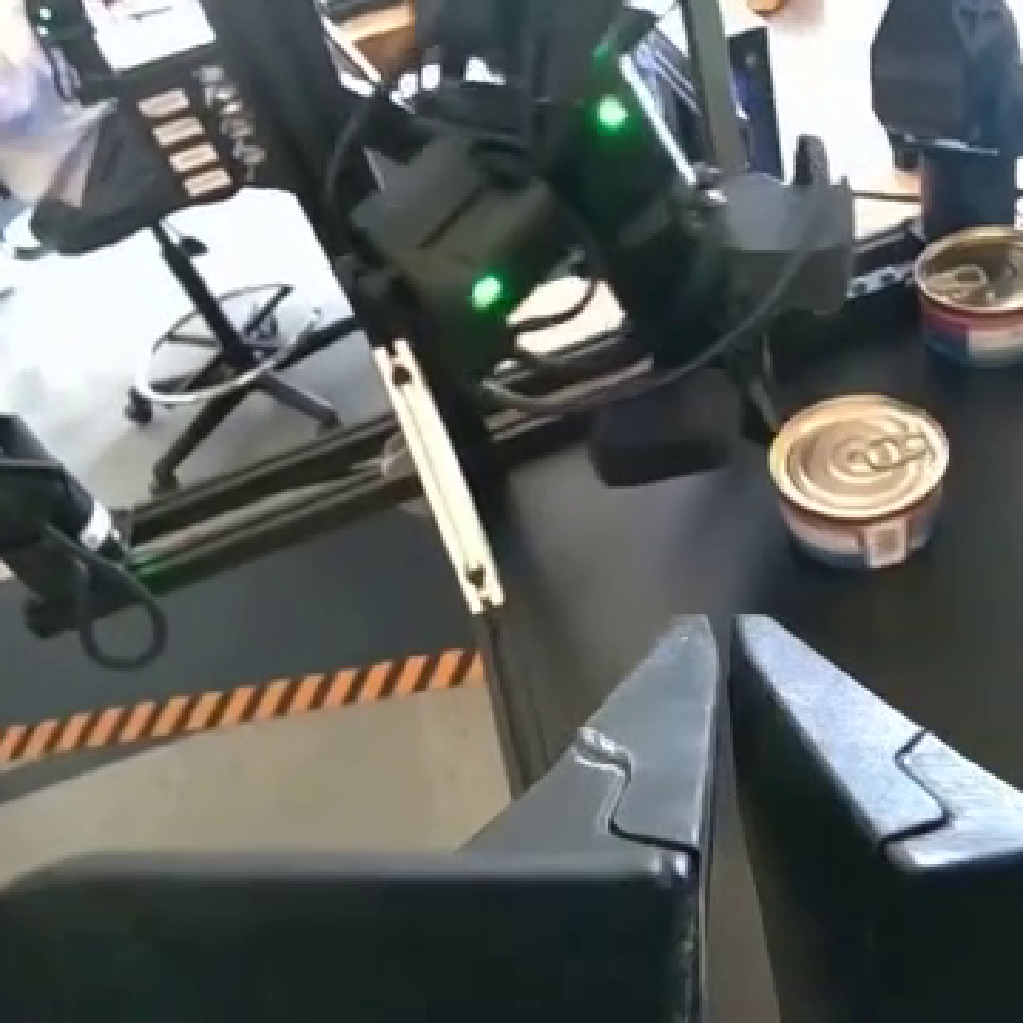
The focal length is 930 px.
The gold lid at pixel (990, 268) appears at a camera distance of 55.5cm.
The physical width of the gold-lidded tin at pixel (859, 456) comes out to 7.9cm.
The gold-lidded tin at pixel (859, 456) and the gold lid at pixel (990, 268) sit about 18.3cm from each other.
